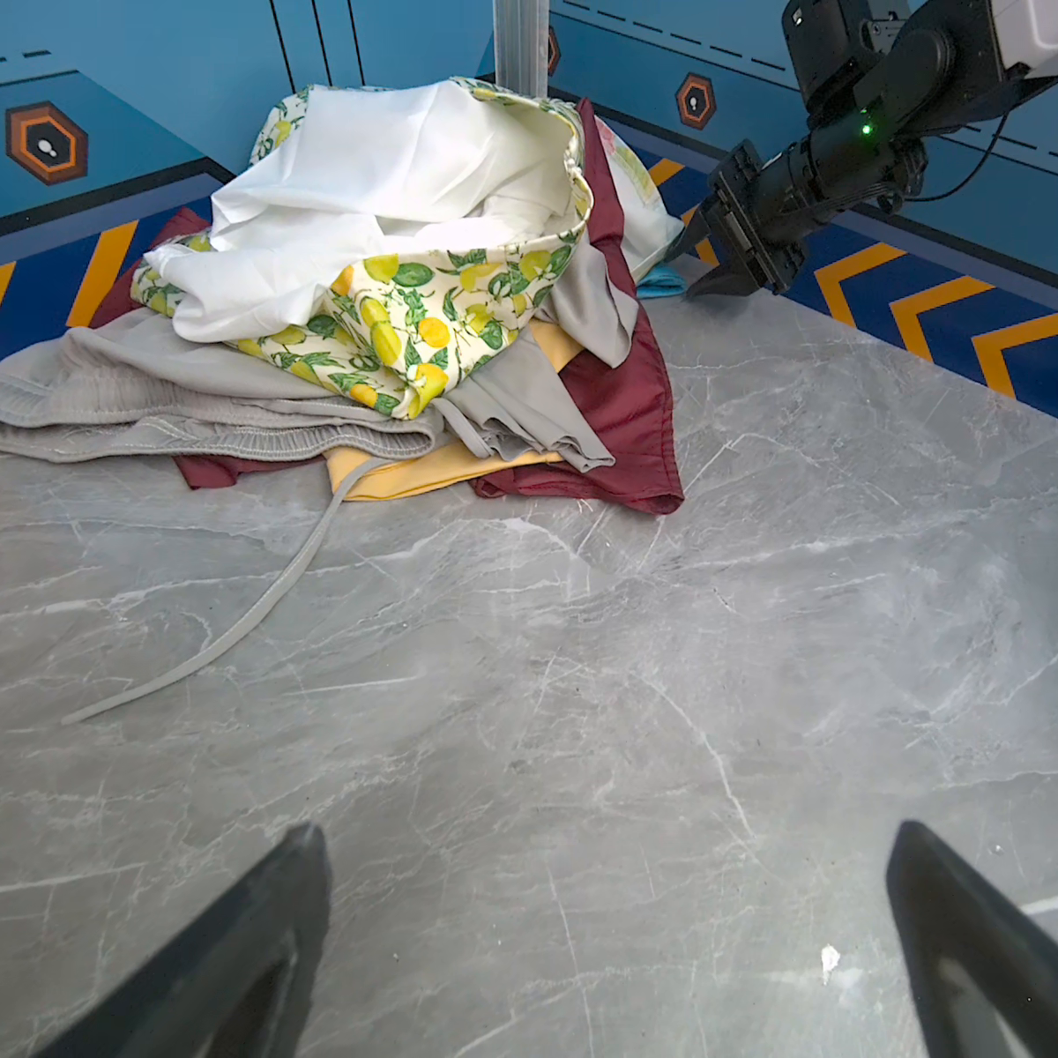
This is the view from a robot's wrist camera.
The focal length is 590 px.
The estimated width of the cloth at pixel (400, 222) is twenty-three centimetres.
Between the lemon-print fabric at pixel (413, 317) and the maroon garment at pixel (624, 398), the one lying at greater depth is the maroon garment.
